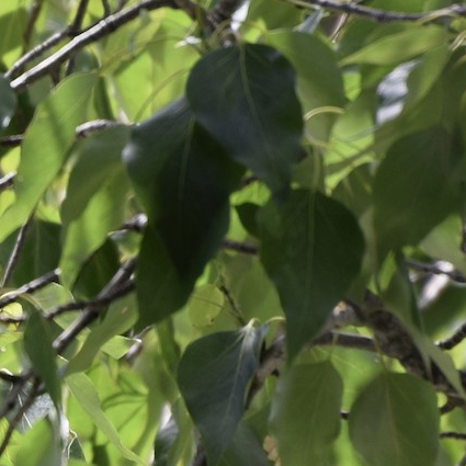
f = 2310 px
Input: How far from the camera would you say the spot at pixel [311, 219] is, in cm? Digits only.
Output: 102.1
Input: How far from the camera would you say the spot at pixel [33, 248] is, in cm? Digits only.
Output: 127.2
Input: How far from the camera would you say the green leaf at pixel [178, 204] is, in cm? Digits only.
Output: 101.2
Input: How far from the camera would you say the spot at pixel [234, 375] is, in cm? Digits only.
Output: 108.2
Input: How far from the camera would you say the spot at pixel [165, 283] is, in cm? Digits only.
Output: 102.3
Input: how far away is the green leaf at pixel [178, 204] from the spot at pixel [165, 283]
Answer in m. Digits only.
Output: 0.037
